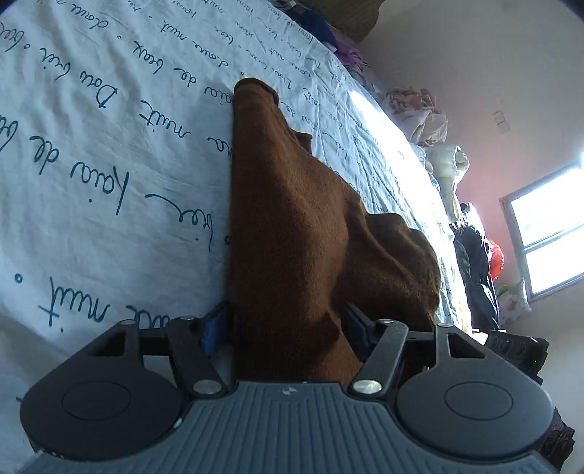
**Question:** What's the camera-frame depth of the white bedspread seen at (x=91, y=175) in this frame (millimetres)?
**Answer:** Depth: 117 mm.

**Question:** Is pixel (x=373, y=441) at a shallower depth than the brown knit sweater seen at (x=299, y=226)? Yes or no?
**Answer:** Yes

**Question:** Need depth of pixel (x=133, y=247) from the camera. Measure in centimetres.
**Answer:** I'd say 12.7 cm.

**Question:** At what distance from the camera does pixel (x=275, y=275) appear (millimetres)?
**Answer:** Approximately 146 mm.

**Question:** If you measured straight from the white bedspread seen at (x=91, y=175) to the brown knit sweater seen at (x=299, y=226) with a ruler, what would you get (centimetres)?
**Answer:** About 12.5 cm.

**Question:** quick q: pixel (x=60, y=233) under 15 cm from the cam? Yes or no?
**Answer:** Yes

